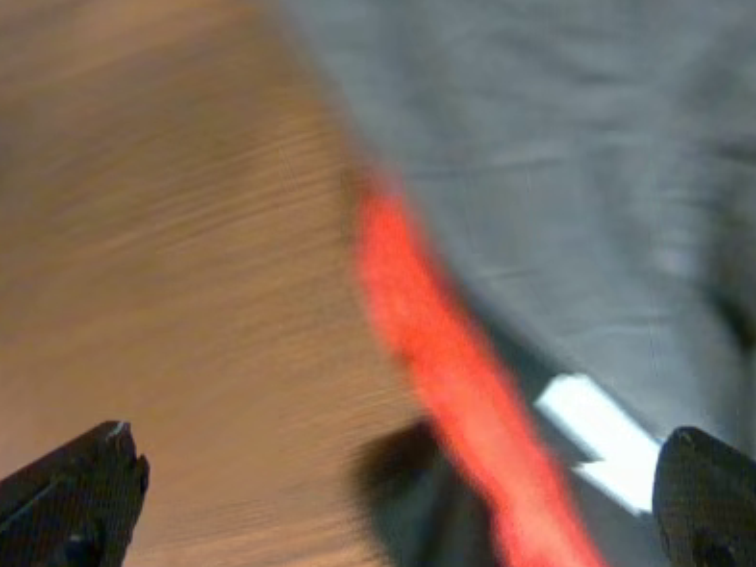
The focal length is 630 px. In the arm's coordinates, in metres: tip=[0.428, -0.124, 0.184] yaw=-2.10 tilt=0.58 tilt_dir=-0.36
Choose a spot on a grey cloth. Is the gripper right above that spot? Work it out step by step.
Grey cloth: pixel (674, 77)
Where the gripper would land: (441, 373)
Offset right in the picture ≈ 0.094 m
Offset up in the picture ≈ 0.117 m
Picture right, in the arm's axes = (cos(yaw), sin(yaw)) = (cos(-2.10), sin(-2.10)) = (-0.505, -0.863)
Picture up, in the arm's axes = (-sin(yaw), cos(yaw)) = (0.863, -0.505)
Move = offset right × picture right + offset up × picture up = 0.094 × (-0.505, -0.863) + 0.117 × (0.863, -0.505) = (0.054, -0.140) m
Goal = tip + move = (0.428, -0.124) + (0.054, -0.140) = (0.482, -0.264) m
Distance to move = √(0.054² + (-0.140)²) = 0.150 m
Lined up (within 0.02 m)? 0.150 ≥ 0.02, so no
